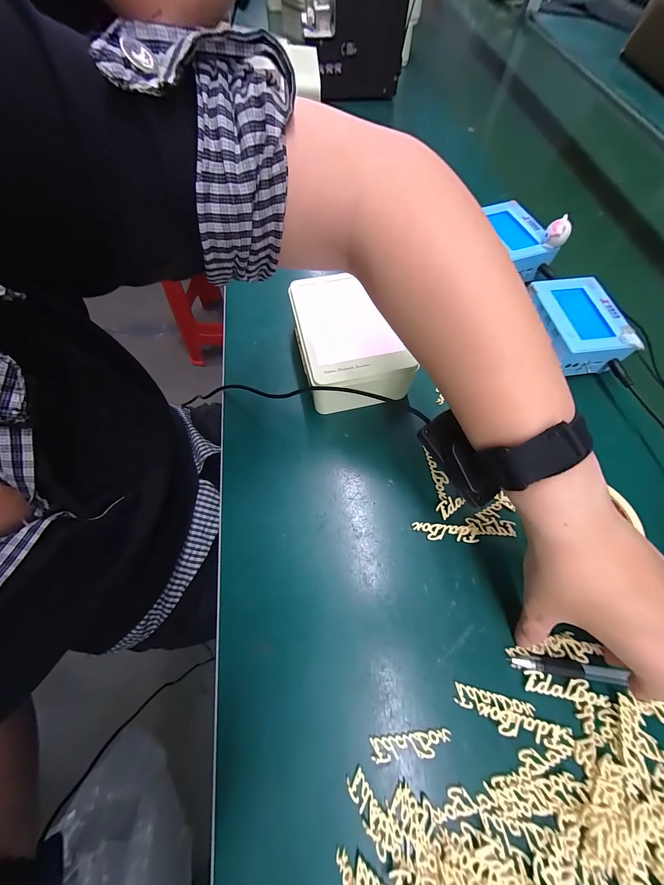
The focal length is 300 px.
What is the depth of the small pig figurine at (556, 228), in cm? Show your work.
Edges: (569, 220), (545, 244)
Real size ≈ 3.9 cm
Size in the image = √((569 - 545)² + (244 - 220)²) = 34 px
Depth = focal length · real size / size in the image = 300 · 3.9 / 34 = 34.4 cm
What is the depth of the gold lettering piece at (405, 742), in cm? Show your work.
Edges: (371, 749), (450, 740)
Real size ≈ 5.4 cm
Size in the image = √((450 - 371)² + (749 - 740)²) = 80 px
Depth = focal length · real size / size in the image = 300 · 5.4 / 80 = 20.2 cm
